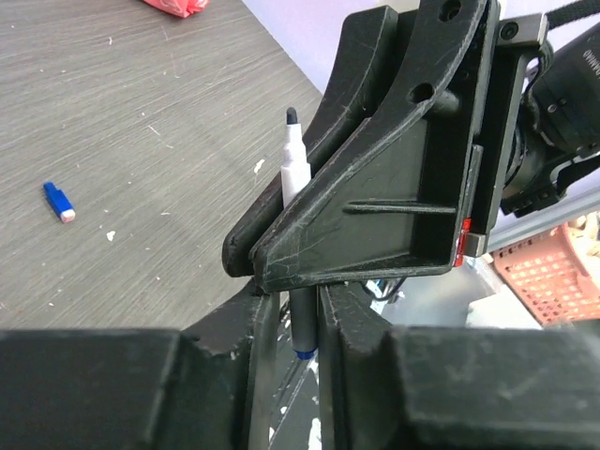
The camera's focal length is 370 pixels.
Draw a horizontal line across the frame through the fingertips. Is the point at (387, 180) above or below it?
above

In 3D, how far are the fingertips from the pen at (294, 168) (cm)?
5.3

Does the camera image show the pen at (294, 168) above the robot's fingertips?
yes

